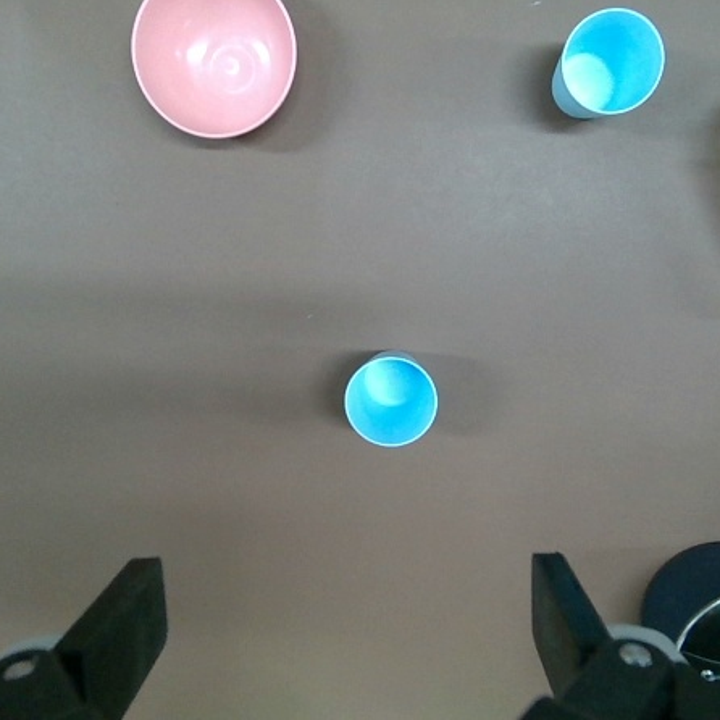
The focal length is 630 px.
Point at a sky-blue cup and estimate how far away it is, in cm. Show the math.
Location: (611, 62)
Edges: (608, 8), (608, 115)
Size in pixels = 115 − 8 = 107 px
Real size ≈ 8.4 cm
Distance from the camera = focal length × real size ÷ size in pixels = 630 × 8.4 ÷ 107 = 49.5 cm
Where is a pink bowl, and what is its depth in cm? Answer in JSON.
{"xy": [213, 33], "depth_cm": 54.3}
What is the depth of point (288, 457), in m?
0.621
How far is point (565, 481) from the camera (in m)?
0.617
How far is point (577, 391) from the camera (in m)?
0.601
